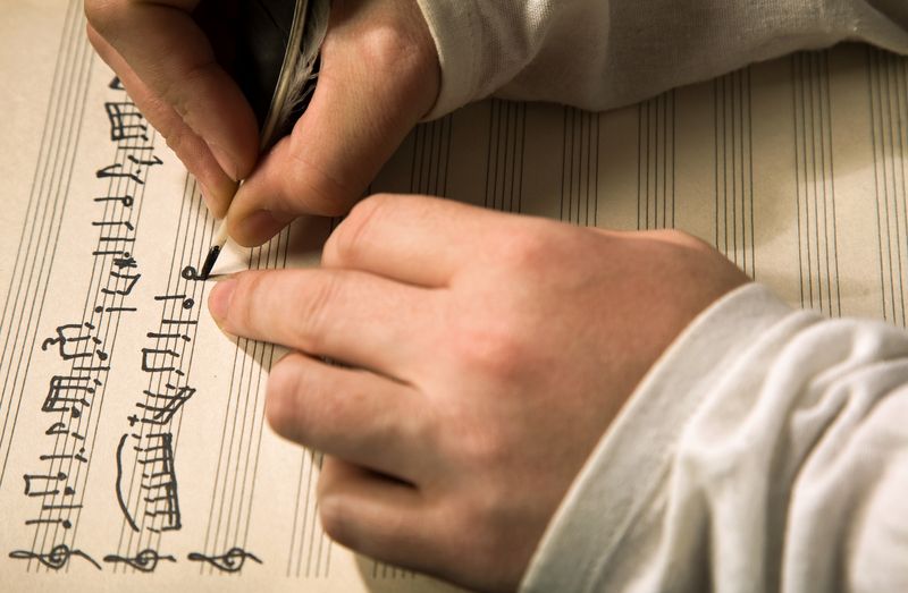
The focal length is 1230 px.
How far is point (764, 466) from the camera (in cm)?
25.2
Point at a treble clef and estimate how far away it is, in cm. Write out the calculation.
Location: (53, 557)
Edge pixels: (9, 555), (100, 565)
Size in the image = sqrt((100 - 9)^2 + (565 - 555)^2) = 92 px
True size: about 2.3 cm
Distance = focal length * true size / size in the image = 1230 * 2.3 / 92 = 30.8 cm
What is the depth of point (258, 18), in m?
0.327
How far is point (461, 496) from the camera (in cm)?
26.6
